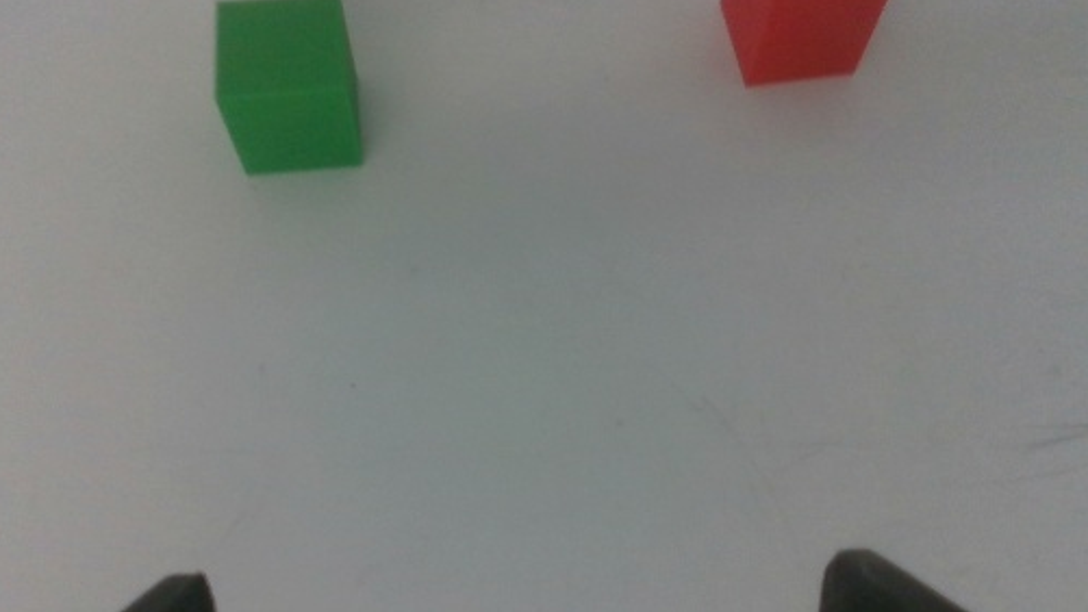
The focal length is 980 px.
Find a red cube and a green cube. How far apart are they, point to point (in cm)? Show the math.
Red cube: at (802, 31), depth: about 41.2 cm
Green cube: at (289, 79), depth: about 38.8 cm
Gap in the image plane: about 21.0 cm
Depth gap = 41.2 - 38.8 = 2.4 cm
Straight-line distance = sqrt(gap in the image plane^2 + depth gap^2) = sqrt(21.0^2 + 2.4^2) = 21.1 cm
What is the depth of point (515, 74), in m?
0.451
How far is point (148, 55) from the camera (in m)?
0.465
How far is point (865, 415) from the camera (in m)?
0.373
